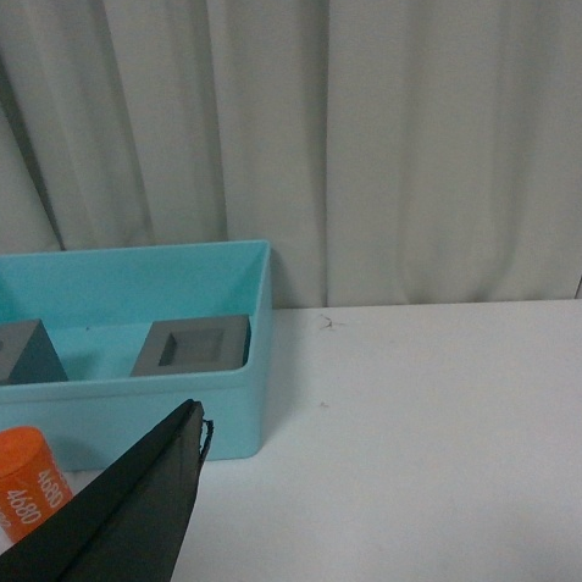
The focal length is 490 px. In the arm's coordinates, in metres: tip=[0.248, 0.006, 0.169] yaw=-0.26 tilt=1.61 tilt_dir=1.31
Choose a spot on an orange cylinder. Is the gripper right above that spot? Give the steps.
Orange cylinder: at (18, 482)
Going straight down, the gripper lands: below the picture
Error right in the picture: about -0.225 m
Error up in the picture: about 0.141 m
Picture right, in the arm's axes = (cos(yaw), sin(yaw)) = (cos(-0.26), sin(-0.26)) = (0.966, -0.257)
Picture up, in the arm's axes = (-sin(yaw), cos(yaw)) = (0.257, 0.966)
Move = error right * picture right + error up * picture up = -0.225 * (0.966, -0.257) + 0.141 * (0.257, 0.966) = (-0.181, 0.194) m
Goal = tip + move = (0.248, 0.006) + (-0.181, 0.194) = (0.067, 0.200) m
Length of the move = sqrt((-0.181)^2 + 0.194^2) = 0.265 m
Lined up (within 0.02 m)? 0.265 >= 0.02, so no
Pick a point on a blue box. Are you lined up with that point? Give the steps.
Blue box: at (95, 411)
Going straight down, the gripper lands: below the picture
Error right in the picture: about -0.201 m
Error up in the picture: about 0.202 m
Picture right, in the arm's axes = (cos(yaw), sin(yaw)) = (cos(-0.26), sin(-0.26)) = (0.966, -0.257)
Picture up, in the arm's axes = (-sin(yaw), cos(yaw)) = (0.257, 0.966)
Move = error right * picture right + error up * picture up = -0.201 * (0.966, -0.257) + 0.202 * (0.257, 0.966) = (-0.142, 0.247) m
Goal = tip + move = (0.248, 0.006) + (-0.142, 0.247) = (0.106, 0.253) m
Length of the move = sqrt((-0.142)^2 + 0.247^2) = 0.285 m
Lined up (within 0.02 m)? 0.285 >= 0.02, so no
